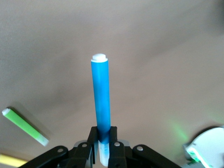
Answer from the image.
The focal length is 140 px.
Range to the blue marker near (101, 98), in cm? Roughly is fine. It's roughly 12 centimetres from the lens.
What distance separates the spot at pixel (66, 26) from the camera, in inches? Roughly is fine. Somewhere near 9 inches.
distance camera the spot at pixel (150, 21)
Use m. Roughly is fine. Close to 0.24 metres.
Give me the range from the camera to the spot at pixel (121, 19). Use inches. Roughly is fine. Close to 9 inches.
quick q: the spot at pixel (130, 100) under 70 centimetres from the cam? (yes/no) yes
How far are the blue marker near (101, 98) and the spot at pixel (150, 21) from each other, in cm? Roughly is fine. 19 centimetres or so.
